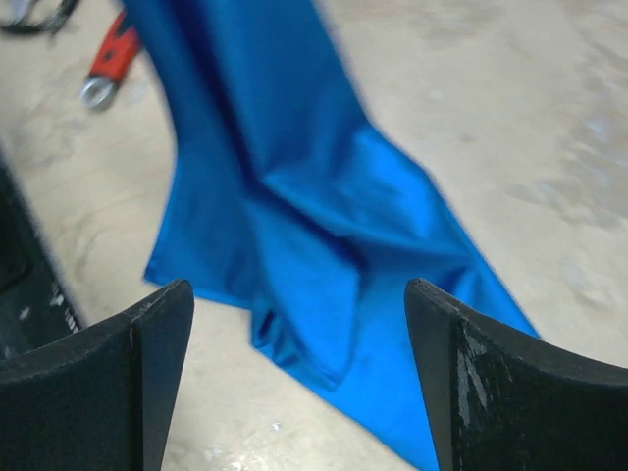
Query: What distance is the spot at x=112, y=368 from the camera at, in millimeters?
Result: 85 millimeters
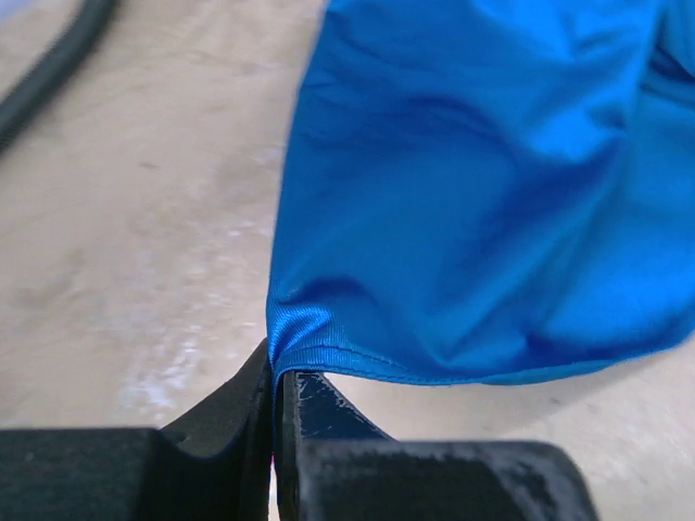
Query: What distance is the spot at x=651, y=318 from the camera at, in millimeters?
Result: 282 millimeters
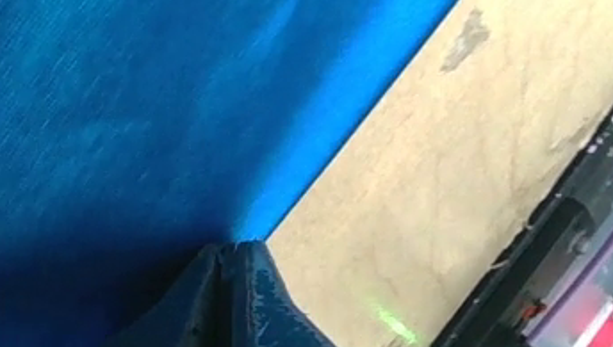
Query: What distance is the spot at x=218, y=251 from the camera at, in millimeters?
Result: 142 millimeters
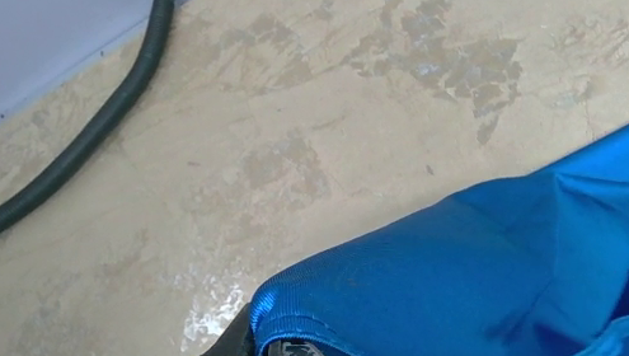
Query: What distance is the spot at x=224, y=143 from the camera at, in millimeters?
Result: 568 millimeters
